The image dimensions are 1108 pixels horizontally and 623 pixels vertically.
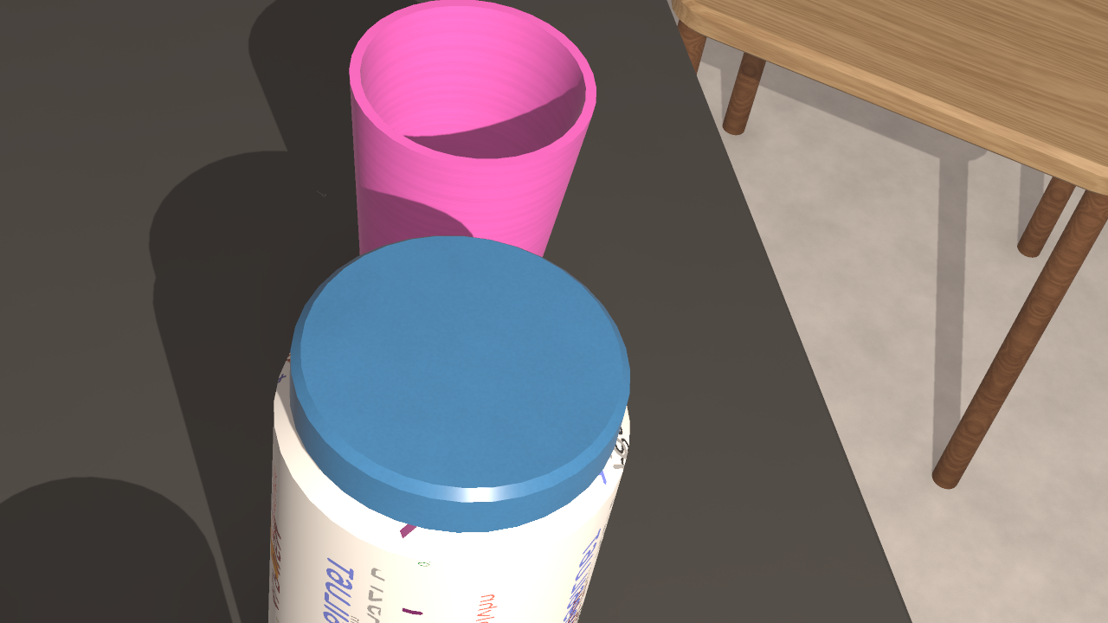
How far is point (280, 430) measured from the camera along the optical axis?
35.4 centimetres

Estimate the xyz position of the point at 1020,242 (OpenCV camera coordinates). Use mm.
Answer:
(549, -81, 1965)

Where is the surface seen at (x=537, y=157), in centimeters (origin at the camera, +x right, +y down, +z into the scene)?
(-0.5, -4.1, 44.6)

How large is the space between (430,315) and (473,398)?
0.077 ft

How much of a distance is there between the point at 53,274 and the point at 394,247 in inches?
8.41

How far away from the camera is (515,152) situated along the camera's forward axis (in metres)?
0.513

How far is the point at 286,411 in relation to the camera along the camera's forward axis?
355mm

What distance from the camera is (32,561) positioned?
470 mm

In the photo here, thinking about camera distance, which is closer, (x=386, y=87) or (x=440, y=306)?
(x=440, y=306)

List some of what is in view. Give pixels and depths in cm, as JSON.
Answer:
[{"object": "cup", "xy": [466, 109], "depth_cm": 50.8}]

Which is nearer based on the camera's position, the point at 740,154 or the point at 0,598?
the point at 0,598

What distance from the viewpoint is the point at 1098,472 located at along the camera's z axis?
1766 mm

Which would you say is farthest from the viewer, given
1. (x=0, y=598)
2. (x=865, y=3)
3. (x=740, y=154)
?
(x=740, y=154)

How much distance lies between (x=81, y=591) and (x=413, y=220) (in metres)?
0.139

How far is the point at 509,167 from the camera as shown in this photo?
44.3 centimetres

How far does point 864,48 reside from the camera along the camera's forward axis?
4.708ft

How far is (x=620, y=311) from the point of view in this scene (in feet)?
1.848
